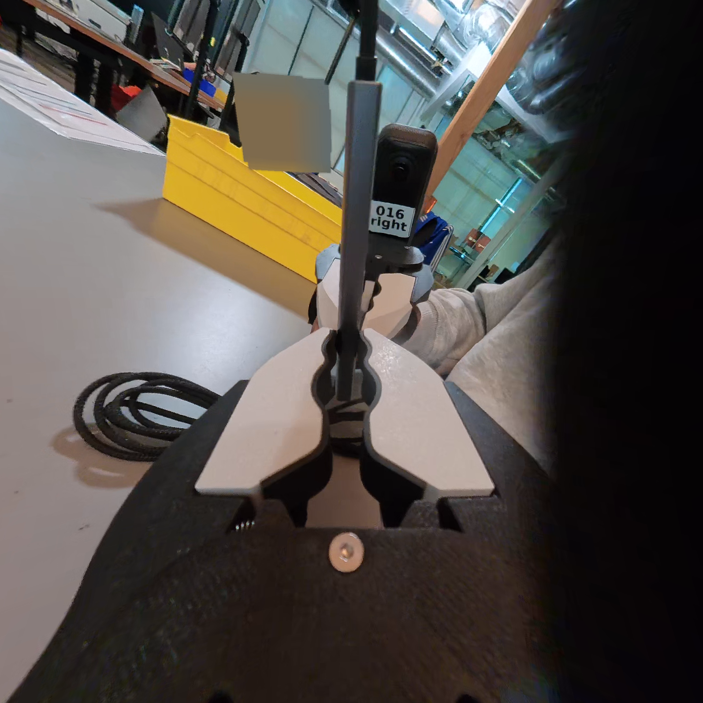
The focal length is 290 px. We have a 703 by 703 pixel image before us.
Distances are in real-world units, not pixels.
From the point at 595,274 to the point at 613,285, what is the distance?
0.052 m

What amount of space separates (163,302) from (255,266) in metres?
0.181

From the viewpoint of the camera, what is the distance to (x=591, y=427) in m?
0.205

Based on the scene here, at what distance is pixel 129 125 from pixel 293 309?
337.1 centimetres

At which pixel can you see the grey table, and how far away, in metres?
[95,285], 0.228 metres

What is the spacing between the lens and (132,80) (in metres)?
2.624

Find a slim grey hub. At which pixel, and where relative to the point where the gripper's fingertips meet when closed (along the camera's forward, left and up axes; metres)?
(356, 213), offset (-0.043, -0.003, 0.038)

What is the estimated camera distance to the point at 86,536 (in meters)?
0.121

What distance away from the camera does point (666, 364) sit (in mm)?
55

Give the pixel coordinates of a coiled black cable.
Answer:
(141, 415)

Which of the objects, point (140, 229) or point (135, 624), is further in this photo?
point (140, 229)

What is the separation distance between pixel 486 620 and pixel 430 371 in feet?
0.213

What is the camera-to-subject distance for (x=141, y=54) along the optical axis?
294.8 cm

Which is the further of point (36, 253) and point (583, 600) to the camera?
point (36, 253)

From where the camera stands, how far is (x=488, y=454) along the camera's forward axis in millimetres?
71

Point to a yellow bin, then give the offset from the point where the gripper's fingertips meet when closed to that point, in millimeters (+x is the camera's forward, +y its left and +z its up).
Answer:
(235, 205), offset (282, 165, 202)

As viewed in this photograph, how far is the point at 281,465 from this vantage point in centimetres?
6.8

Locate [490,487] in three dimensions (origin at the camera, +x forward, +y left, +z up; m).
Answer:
(0.064, -0.030, -0.029)

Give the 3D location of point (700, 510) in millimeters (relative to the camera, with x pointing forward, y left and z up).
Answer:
(48, -56, -26)

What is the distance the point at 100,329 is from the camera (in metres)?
0.200
